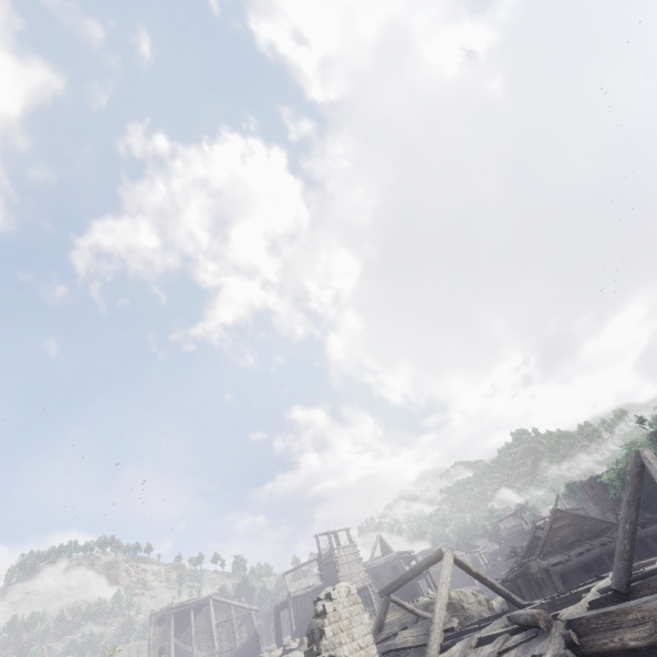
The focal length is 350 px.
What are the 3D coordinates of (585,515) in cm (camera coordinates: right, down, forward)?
(2444, 1789, 3358)

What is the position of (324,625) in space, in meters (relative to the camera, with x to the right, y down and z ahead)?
(-0.12, 9.47, 11.23)

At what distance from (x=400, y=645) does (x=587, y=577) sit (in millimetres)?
27385

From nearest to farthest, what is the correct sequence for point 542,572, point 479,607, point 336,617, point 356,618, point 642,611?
1. point 642,611
2. point 336,617
3. point 356,618
4. point 542,572
5. point 479,607

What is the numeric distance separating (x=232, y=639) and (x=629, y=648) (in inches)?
1989

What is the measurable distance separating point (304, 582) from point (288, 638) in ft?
54.7

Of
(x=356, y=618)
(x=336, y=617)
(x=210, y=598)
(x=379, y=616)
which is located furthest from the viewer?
(x=210, y=598)

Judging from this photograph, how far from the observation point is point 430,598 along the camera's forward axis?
34.9 metres

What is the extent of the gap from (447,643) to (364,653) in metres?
6.45

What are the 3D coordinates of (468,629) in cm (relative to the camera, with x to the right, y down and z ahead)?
(678, 1465, 1712)

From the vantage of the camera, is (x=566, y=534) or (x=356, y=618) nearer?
(x=356, y=618)

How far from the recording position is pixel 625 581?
35.7 feet

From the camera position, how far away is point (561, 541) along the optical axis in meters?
33.0

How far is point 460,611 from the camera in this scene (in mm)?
31887

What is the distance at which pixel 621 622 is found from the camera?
908cm

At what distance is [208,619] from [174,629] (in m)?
3.98

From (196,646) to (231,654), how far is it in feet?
14.3

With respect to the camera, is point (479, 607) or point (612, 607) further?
point (479, 607)

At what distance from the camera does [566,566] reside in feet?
98.0

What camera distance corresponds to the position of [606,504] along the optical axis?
6535 cm

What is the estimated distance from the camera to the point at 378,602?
4002cm

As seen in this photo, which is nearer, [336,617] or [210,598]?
[336,617]

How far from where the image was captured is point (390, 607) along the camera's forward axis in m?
18.2
